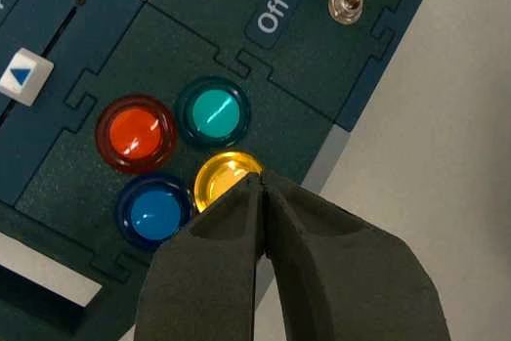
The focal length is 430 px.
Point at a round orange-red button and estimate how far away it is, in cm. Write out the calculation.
Pixel: (134, 133)
Edges: (96, 142), (175, 125)
Apparent size = √((175 − 96)² + (142 − 125)²) = 81 px
True size ≈ 3.2 cm
Distance from the camera = focal length × true size / apparent size = 430 × 3.2 / 81 = 17.0 cm
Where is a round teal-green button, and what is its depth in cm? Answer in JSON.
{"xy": [213, 113], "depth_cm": 17.5}
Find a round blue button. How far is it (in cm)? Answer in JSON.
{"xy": [154, 212], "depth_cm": 16.9}
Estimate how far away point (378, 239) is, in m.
0.09
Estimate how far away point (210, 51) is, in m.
0.18
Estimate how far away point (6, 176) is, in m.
0.17
